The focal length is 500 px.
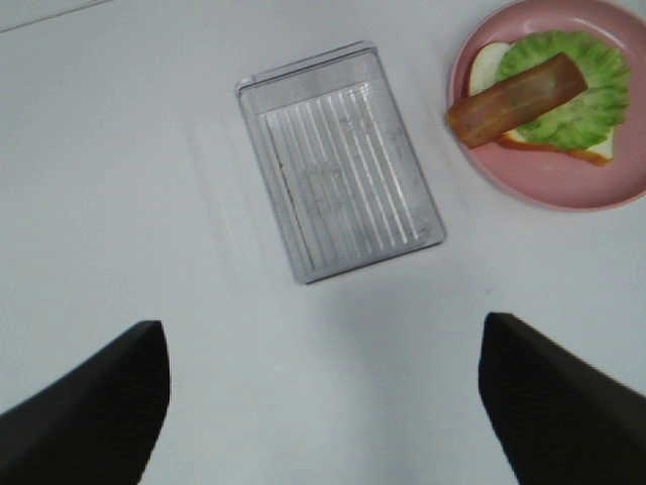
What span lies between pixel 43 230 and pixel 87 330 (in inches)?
4.07

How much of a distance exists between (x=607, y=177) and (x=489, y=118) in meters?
0.12

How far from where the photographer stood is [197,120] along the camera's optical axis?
48.4 cm

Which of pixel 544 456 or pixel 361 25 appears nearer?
pixel 544 456

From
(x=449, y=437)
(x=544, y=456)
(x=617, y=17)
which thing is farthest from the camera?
(x=617, y=17)

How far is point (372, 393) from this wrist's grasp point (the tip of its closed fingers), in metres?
0.33

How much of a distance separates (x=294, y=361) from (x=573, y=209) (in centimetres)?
27.2

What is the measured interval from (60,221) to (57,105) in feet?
0.38

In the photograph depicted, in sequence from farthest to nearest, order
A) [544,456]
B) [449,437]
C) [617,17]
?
[617,17] → [449,437] → [544,456]

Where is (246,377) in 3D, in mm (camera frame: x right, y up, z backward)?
(-65, -137, -435)

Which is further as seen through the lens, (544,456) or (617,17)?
(617,17)

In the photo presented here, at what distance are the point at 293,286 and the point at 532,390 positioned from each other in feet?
1.18

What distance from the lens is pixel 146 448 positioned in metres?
0.11

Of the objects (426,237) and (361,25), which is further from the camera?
(361,25)

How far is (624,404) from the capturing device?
0.08 metres

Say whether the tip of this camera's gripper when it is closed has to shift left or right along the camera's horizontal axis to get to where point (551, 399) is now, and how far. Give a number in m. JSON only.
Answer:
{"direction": "right", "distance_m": 0.041}

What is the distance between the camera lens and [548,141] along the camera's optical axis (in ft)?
1.44

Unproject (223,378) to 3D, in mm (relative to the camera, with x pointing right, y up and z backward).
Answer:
(-85, -138, -436)

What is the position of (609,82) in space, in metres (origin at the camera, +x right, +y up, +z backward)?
(0.255, 0.122, -0.445)

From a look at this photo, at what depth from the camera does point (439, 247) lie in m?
0.45

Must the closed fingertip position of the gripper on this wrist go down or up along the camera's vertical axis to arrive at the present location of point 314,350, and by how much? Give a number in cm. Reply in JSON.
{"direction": "down", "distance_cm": 8.2}

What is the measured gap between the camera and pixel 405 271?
0.45 m

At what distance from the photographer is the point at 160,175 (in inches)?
18.69

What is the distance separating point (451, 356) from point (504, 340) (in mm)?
345

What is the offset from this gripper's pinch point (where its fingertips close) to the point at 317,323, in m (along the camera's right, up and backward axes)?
(-0.003, -0.060, -0.321)

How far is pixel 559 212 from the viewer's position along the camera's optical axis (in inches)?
17.75

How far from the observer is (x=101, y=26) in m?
0.51
